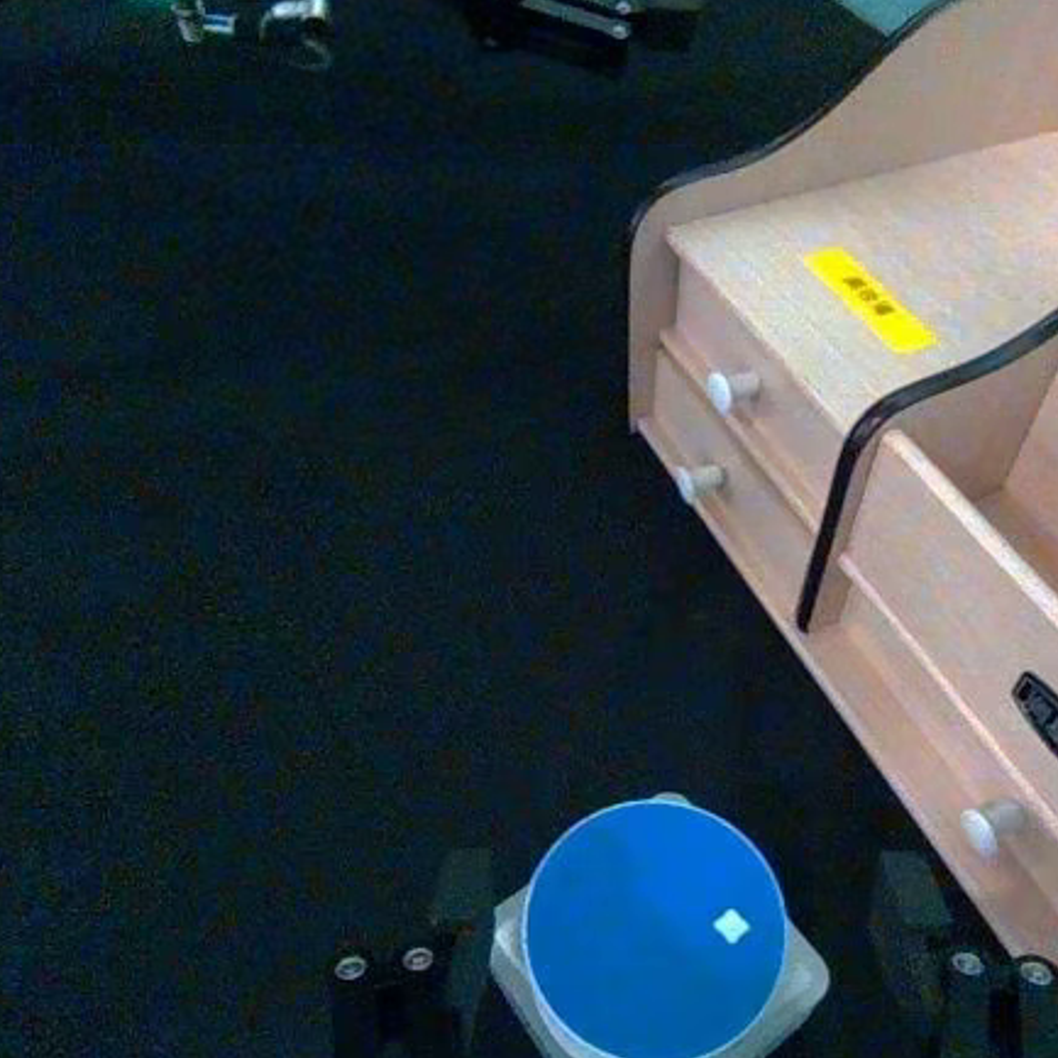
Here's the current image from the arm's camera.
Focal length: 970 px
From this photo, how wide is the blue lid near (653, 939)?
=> 2.1 inches.
